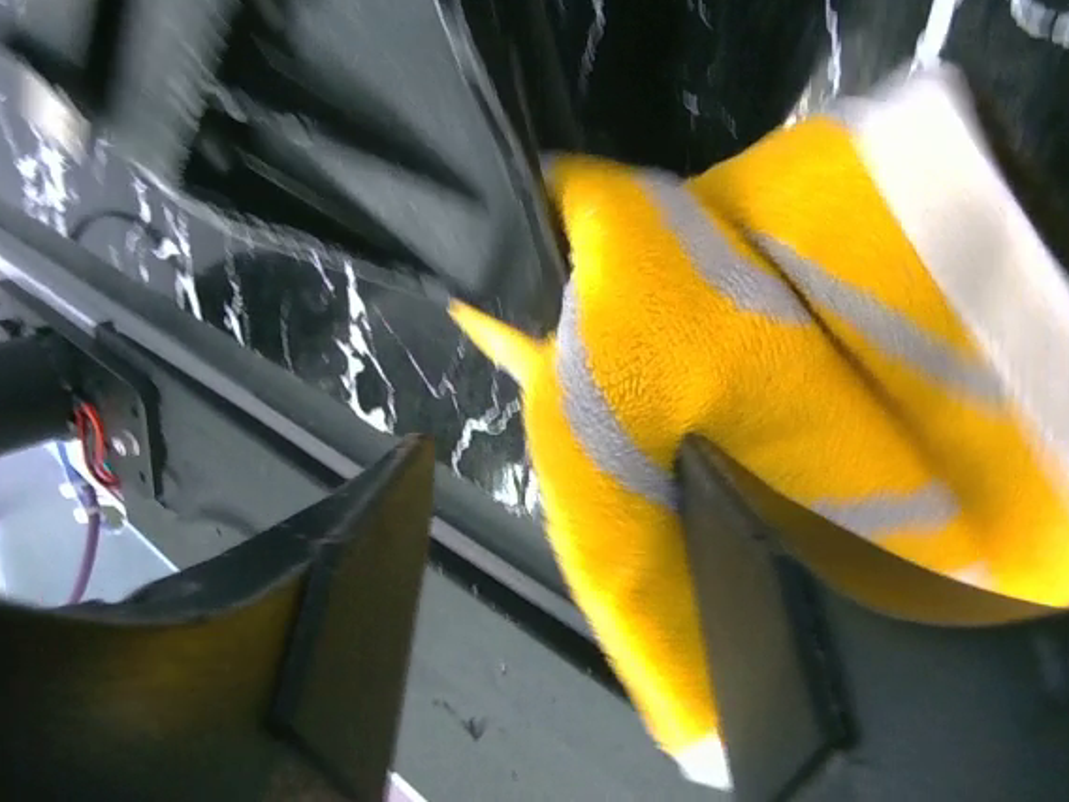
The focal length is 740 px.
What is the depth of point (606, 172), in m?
0.136
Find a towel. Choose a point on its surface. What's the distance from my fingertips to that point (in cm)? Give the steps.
Where the fingertips would meet: at (554, 454), depth ≈ 14.9 cm
Towel: at (842, 304), depth ≈ 13.3 cm
Ahead = object depth − fingertip depth = 13.3 − 14.9 = -1.6 cm
Right of the fingertips ≈ 5.2 cm
Down from the fingertips ≈ -2.9 cm
Total distance = √(ahead² + right² + down²) = √((-1.6)² + 5.2² + (-2.9)²) = 6.2 cm
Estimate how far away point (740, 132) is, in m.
0.160
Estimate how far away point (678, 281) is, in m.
0.129
